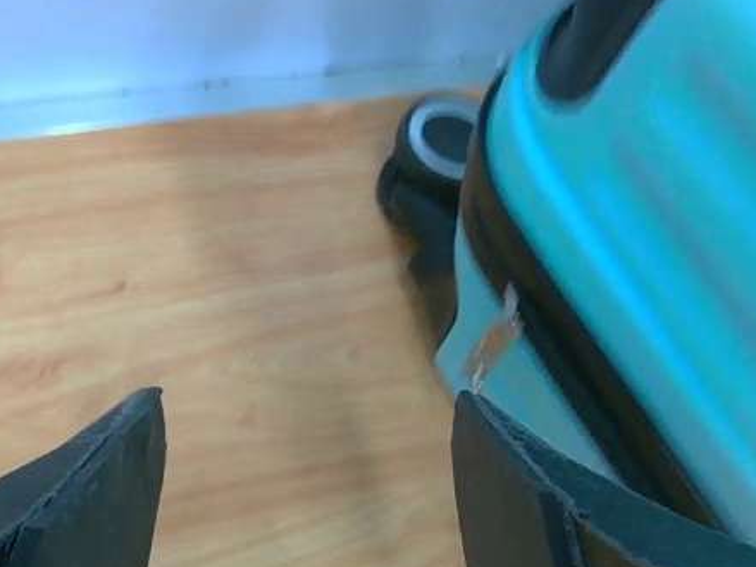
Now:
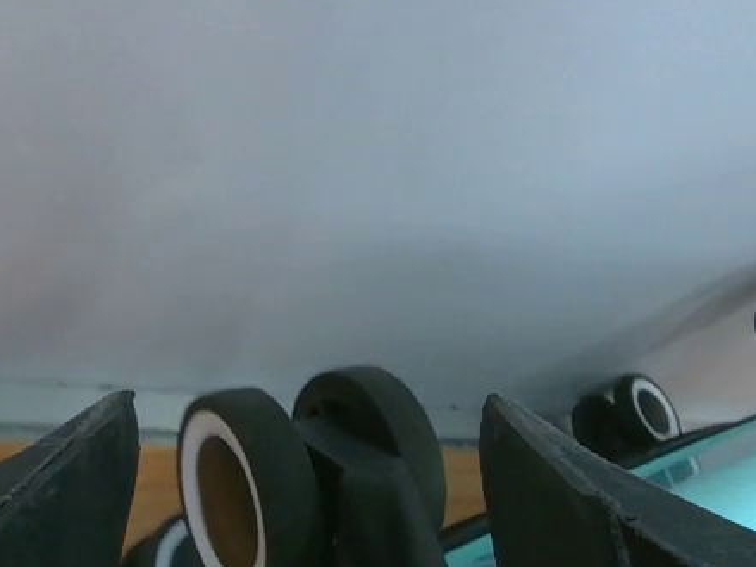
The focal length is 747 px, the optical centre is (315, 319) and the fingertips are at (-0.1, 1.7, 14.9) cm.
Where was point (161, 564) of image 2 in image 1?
[413, 132]
